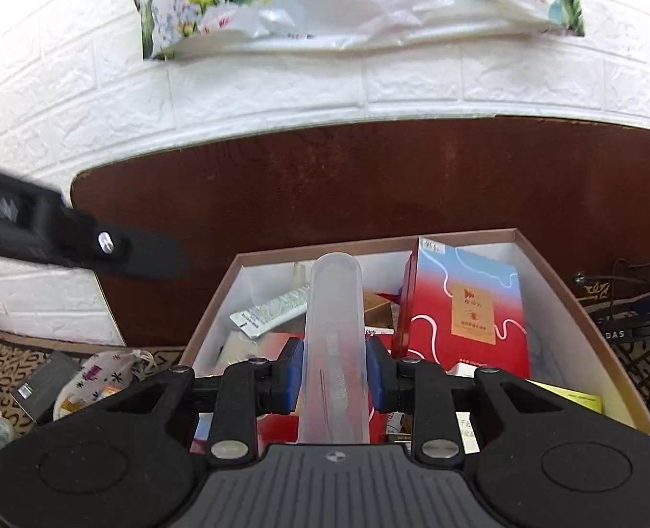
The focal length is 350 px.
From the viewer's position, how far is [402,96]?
1.087ft

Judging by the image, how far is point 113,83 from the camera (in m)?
0.33

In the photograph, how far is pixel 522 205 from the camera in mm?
343

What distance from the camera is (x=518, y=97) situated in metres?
0.32

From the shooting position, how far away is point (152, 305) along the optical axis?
0.44m

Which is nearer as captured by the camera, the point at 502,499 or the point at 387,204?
the point at 502,499

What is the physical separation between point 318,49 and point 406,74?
0.09 metres

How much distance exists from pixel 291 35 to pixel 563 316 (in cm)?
35.5

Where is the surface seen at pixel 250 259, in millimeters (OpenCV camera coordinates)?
(-80, -5, 381)

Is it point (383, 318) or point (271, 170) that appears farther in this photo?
point (271, 170)

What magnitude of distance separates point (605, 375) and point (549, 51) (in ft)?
1.11

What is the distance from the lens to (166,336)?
1.507ft

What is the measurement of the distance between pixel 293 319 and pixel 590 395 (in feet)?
0.81

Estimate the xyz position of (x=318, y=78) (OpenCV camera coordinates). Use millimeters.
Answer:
(-8, -186, 327)

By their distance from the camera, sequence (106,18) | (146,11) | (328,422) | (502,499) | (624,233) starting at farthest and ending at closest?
(624,233) > (106,18) > (146,11) > (328,422) > (502,499)

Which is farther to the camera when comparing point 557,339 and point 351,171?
point 351,171

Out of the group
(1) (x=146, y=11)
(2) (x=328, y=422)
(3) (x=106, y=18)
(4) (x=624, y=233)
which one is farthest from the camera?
(4) (x=624, y=233)

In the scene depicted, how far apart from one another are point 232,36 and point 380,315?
298 mm

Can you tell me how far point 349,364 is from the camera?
127 millimetres

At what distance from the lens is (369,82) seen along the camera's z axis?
32.7cm

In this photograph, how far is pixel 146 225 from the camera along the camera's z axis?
0.39 metres

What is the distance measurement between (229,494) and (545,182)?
1.306ft

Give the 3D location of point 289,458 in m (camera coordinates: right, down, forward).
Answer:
(-0.006, 0.034, 0.055)
